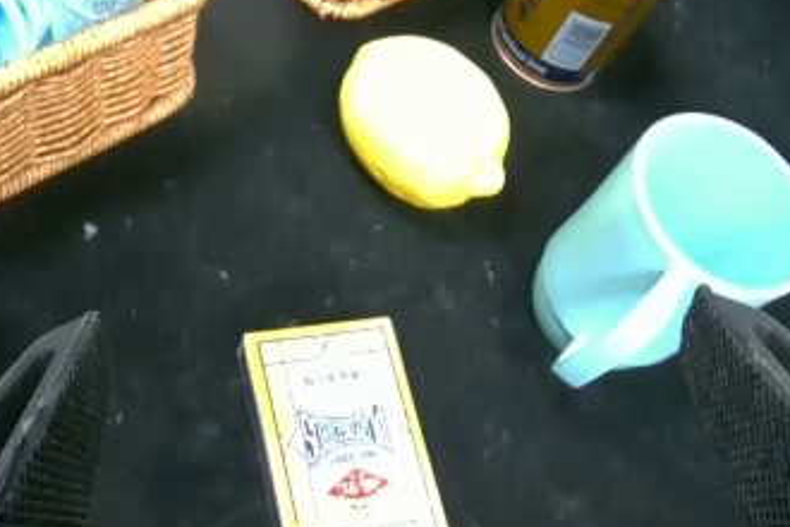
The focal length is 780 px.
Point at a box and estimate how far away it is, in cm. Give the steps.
Position in the image: (345, 449)
Edges: (267, 462), (422, 433)
Size in pixels = √((422 − 267)² + (462 − 433)²) = 158 px
Actual size ≈ 6.2 cm
Distance = focal length × actual size / size in pixels = 780 × 6.2 / 158 = 30.6 cm
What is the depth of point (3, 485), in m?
0.08
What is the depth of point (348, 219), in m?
0.35
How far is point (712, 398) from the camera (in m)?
0.11
